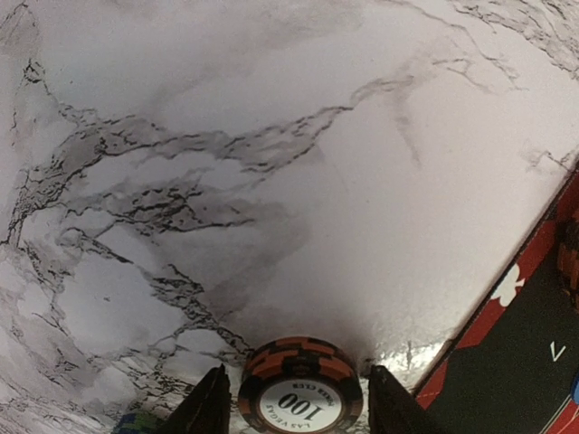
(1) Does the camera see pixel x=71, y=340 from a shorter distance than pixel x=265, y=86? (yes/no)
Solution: no
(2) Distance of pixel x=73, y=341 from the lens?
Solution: It's roughly 9.8 centimeters from the lens.
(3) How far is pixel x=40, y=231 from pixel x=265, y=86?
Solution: Around 9.8 centimeters, point to point.
